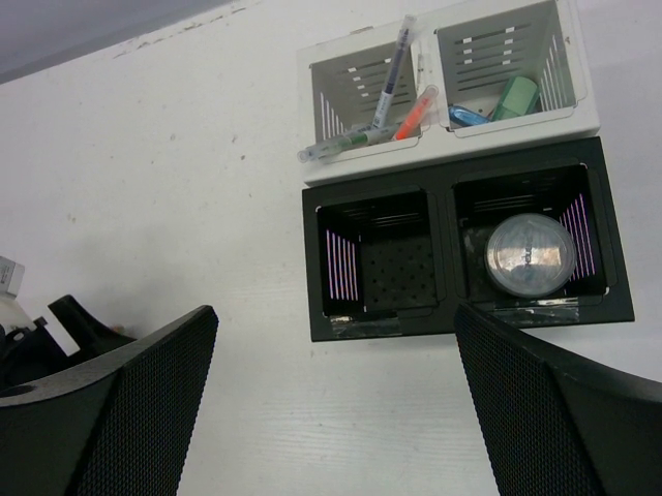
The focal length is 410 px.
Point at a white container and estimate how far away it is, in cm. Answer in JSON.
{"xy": [477, 43], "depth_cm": 28.9}
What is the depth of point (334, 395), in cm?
39.4
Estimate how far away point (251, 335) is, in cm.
43.1
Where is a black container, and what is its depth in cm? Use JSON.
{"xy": [396, 240], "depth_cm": 37.2}
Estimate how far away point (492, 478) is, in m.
0.342
